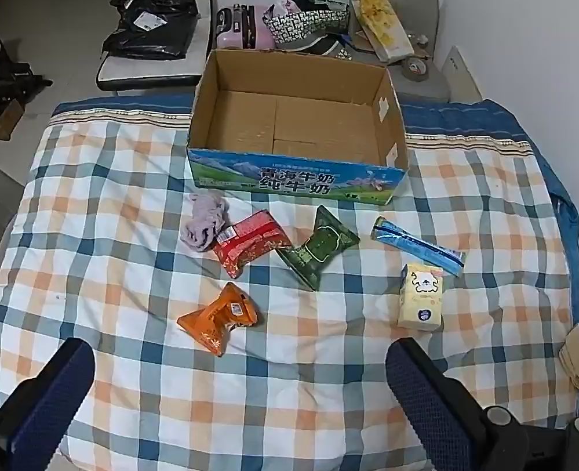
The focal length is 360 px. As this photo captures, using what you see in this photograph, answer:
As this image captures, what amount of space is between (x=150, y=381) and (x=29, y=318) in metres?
0.205

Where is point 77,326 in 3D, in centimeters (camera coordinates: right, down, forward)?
(-27.7, 12.3, 40.1)

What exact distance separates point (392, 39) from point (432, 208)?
0.813 m

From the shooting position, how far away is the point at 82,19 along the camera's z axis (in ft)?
5.769

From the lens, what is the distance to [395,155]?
1.664 ft

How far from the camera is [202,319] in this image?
0.415 m

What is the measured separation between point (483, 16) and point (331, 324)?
1152 mm

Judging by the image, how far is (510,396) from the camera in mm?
419

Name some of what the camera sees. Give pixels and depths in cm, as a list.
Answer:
- green packet [317, 245]: 48.9 cm
- blue tube-like pack [418, 245]: 50.1 cm
- black bag [154, 22]: 104.8 cm
- purple cloth [203, 222]: 48.2 cm
- orange packet [219, 319]: 42.0 cm
- yellow tissue pack [419, 296]: 45.2 cm

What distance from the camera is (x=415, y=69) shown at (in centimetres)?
108.8

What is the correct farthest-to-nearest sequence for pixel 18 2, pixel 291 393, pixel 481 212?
pixel 18 2 > pixel 481 212 > pixel 291 393

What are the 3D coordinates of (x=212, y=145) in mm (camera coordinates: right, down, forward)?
(-120, -143, 543)

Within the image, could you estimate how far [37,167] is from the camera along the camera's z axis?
50.8cm

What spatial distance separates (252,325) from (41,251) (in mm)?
338

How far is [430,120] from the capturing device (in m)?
0.621

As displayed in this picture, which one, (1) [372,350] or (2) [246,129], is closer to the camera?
(1) [372,350]

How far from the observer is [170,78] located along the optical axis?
1.008 meters

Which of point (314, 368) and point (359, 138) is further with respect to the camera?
point (359, 138)
